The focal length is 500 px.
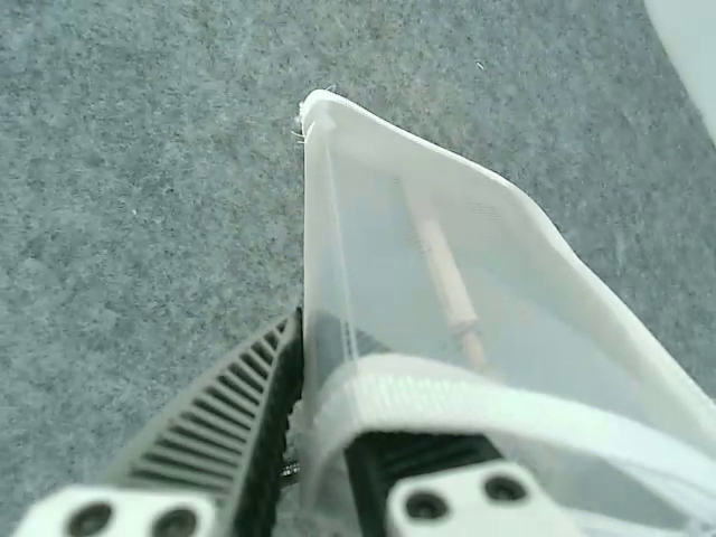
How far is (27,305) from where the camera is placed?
0.217m

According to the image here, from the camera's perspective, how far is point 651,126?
0.329 metres

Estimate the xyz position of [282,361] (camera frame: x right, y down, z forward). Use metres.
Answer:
(-0.017, 0.020, 0.114)

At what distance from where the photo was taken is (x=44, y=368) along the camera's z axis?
21.8 centimetres

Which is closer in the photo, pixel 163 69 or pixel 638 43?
pixel 163 69

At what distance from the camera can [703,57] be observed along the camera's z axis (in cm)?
33.5

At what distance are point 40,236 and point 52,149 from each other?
38 mm

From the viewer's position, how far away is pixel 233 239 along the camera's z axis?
0.794ft

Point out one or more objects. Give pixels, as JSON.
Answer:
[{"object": "translucent white pouch", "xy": [448, 281]}]

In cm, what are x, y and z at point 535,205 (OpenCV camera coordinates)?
(10.6, -4.0, 30.1)

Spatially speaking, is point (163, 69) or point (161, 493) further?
point (163, 69)

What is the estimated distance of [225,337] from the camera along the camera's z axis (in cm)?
24.0

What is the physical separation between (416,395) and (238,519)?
0.037 meters

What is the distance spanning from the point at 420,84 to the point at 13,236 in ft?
0.691

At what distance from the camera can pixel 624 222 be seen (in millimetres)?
319

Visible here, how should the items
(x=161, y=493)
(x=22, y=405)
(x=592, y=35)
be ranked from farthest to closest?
1. (x=592, y=35)
2. (x=22, y=405)
3. (x=161, y=493)

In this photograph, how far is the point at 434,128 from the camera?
11.02 inches
